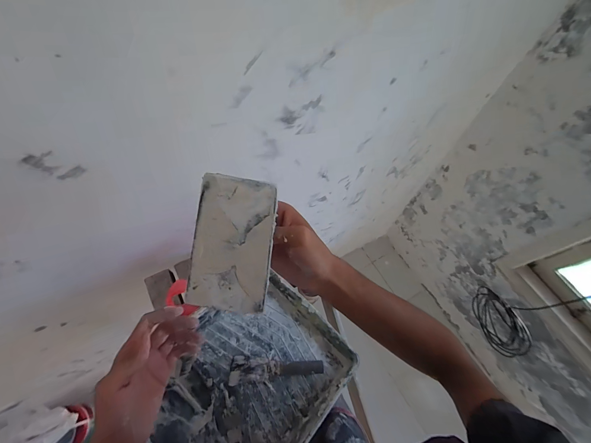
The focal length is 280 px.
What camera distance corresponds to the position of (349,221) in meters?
1.264

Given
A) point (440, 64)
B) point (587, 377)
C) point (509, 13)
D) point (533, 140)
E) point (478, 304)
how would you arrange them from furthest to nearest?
point (478, 304)
point (587, 377)
point (533, 140)
point (509, 13)
point (440, 64)

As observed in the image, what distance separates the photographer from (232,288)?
0.890 ft

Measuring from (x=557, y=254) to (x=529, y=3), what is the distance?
33.64 inches

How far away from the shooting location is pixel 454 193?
49.31 inches

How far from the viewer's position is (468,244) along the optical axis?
4.297 feet

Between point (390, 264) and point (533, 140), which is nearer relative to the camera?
point (533, 140)

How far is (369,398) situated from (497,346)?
0.831 metres

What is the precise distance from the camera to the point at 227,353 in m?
0.518

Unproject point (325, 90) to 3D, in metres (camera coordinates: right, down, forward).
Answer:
(0.054, -0.241, 0.518)

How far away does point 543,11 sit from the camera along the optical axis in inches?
28.08

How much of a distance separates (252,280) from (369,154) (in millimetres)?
657

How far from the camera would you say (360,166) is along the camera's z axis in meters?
0.865

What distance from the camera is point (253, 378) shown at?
0.501 metres

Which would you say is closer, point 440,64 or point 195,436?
point 195,436

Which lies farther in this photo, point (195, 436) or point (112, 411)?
point (195, 436)

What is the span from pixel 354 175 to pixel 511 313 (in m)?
0.922

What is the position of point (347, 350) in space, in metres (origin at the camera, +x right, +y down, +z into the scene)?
(0.100, 0.249, 0.544)

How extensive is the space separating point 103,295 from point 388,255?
5.191 ft

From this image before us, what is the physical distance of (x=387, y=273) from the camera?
183.4 centimetres

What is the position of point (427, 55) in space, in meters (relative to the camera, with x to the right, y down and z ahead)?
(0.281, -0.351, 0.598)

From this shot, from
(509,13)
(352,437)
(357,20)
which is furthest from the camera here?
(509,13)

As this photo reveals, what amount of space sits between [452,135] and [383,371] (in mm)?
912
